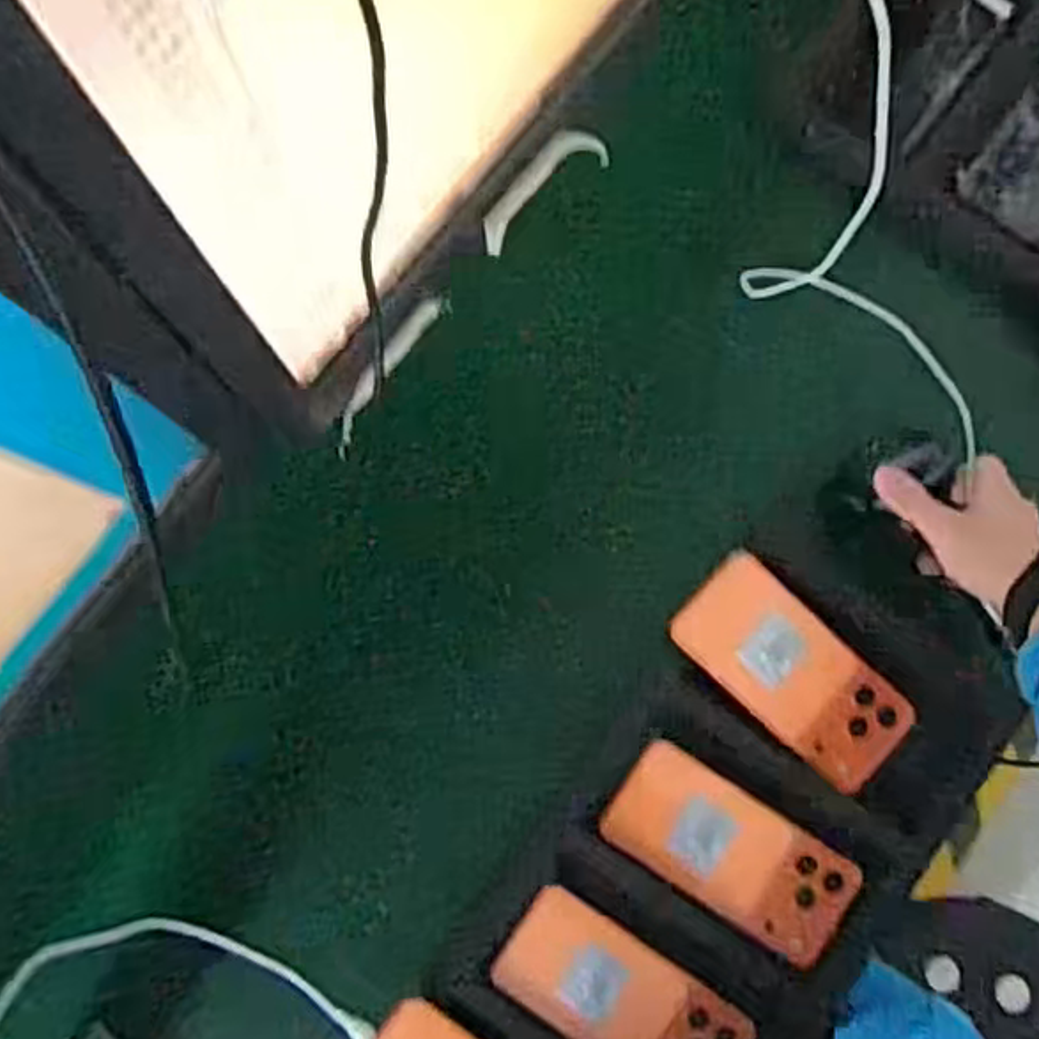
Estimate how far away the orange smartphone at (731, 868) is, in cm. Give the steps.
Edges: (621, 782), (840, 926)
True size across the line of sight ~ 17.4 cm
Size in the image = sqrt((840 - 621)**2 + (926 - 782)**2) = 262 px
Focal length ~ 1110 px
Distance from the camera = focal length * true size / size in the image = 1110 * 17.4 / 262 = 73.7 cm
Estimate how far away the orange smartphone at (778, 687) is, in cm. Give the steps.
Edges: (700, 586), (887, 760)
True size across the line of sight ~ 17.0 cm
Size in the image = sqrt((887 - 700)**2 + (760 - 586)**2) = 255 px
Distance from the camera = focal length * true size / size in the image = 1110 * 17.0 / 255 = 74.0 cm
